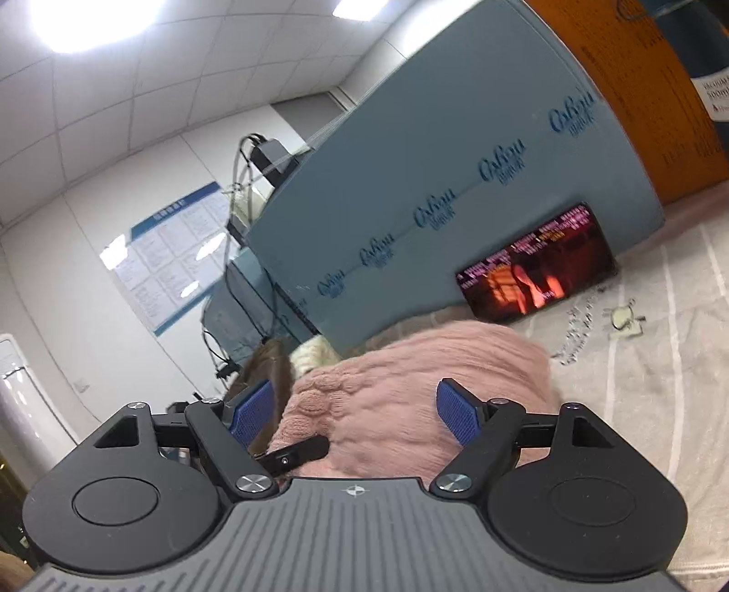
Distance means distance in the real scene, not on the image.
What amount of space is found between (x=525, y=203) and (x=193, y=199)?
2.751m

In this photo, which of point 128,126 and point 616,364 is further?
point 128,126

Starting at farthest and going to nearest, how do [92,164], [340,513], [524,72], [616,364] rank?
[92,164], [524,72], [616,364], [340,513]

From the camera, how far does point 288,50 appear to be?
250.0cm

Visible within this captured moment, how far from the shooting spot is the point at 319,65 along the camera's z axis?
310.3 centimetres

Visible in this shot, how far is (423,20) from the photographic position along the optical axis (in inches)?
109.33

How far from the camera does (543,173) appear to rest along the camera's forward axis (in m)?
0.264

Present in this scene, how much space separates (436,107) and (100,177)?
112.87 inches

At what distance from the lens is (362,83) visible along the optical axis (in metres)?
3.625

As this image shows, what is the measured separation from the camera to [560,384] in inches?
7.64

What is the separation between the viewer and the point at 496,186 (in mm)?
292

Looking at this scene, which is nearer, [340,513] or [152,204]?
[340,513]

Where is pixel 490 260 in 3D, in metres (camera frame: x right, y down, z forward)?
(0.139, -0.044, 0.325)

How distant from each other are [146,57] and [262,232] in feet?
7.003

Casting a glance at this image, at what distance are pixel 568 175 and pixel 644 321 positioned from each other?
0.502 feet

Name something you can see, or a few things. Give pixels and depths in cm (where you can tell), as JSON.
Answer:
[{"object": "sweater", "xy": [401, 392]}, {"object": "dark picture card", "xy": [538, 269], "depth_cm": 29.3}]

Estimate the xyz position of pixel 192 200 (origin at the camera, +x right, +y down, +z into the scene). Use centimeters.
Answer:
(-132.2, -84.4, 247.6)

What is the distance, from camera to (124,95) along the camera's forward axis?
158.0 cm
